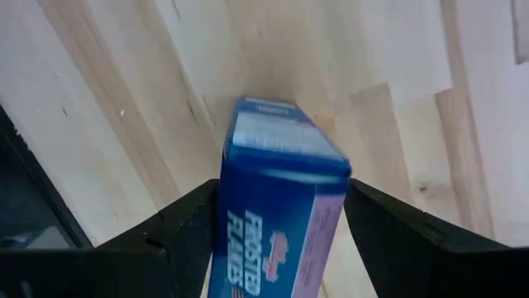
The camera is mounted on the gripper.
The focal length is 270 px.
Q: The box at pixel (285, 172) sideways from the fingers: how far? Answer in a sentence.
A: Compared with the fingertips, the box sits off to the side by 0.4 cm to the left.
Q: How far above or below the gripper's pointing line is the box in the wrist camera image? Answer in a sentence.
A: The up/down move of the end effector in its own frame that lines it up with the box is 2.0 cm up.
